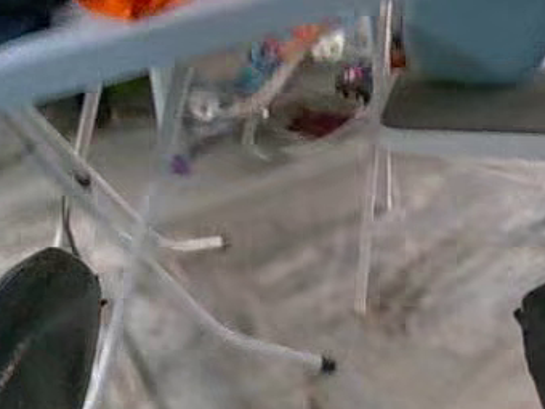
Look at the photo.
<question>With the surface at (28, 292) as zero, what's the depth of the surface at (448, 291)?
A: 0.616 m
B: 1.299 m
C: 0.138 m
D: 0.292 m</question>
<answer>B</answer>
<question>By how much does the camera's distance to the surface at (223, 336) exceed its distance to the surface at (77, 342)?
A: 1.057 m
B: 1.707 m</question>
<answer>A</answer>
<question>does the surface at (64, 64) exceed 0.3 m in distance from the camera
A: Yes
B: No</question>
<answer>A</answer>
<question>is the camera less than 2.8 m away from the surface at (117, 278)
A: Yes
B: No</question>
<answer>A</answer>
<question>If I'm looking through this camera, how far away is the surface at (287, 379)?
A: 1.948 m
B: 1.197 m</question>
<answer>B</answer>
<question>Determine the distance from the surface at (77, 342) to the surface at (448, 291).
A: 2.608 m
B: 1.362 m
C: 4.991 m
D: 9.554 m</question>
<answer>B</answer>
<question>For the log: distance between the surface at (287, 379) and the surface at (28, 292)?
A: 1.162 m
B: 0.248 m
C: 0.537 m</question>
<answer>A</answer>
